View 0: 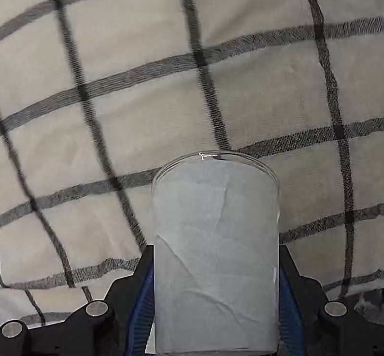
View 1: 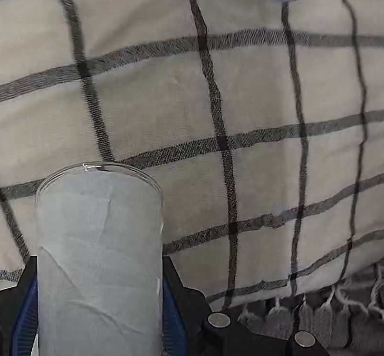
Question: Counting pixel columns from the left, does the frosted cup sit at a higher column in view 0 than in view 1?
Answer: yes

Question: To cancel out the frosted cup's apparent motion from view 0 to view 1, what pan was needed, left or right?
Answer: left

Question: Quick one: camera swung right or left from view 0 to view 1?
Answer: right

